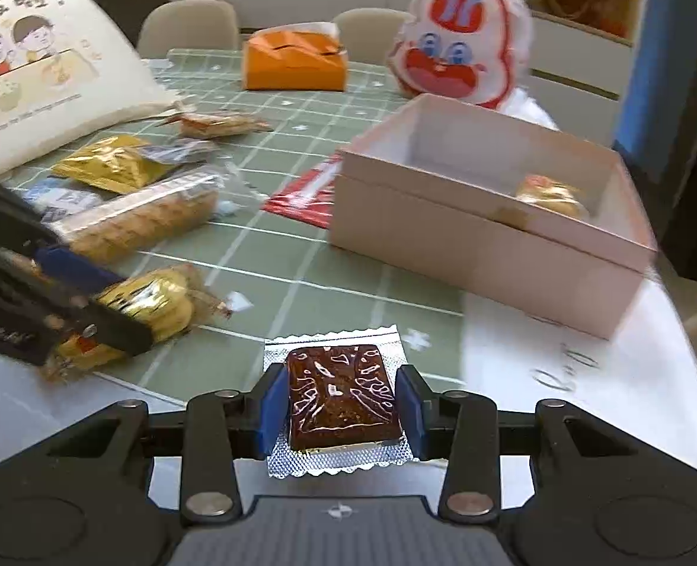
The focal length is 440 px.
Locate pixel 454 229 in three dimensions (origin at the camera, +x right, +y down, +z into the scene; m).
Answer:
(0.062, -0.031, 0.253)

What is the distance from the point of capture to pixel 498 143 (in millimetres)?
389

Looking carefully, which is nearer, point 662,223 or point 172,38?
point 172,38

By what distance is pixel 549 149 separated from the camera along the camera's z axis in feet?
1.220

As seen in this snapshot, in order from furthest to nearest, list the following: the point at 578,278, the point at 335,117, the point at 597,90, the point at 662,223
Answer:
the point at 662,223
the point at 597,90
the point at 335,117
the point at 578,278

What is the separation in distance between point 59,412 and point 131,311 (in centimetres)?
6.2

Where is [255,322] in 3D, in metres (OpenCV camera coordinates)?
(-0.050, 0.021, 0.233)

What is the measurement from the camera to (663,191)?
2.493 meters

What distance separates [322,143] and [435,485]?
36.6cm

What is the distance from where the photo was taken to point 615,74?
115.1 cm

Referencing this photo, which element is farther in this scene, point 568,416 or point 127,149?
point 127,149

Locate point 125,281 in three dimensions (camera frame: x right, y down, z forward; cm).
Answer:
(-11.3, 0.0, 20.6)

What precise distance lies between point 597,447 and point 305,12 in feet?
5.167

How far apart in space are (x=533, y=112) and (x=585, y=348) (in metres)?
0.500

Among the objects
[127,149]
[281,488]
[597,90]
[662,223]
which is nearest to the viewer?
[281,488]

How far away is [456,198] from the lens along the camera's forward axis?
0.799 feet

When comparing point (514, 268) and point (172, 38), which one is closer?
point (514, 268)

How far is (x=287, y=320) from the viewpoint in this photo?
9.28 inches

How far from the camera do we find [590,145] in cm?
35.5

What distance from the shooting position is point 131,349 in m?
0.184

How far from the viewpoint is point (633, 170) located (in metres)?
2.771

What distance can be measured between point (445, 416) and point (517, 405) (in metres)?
0.128

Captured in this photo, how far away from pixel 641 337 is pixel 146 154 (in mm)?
390
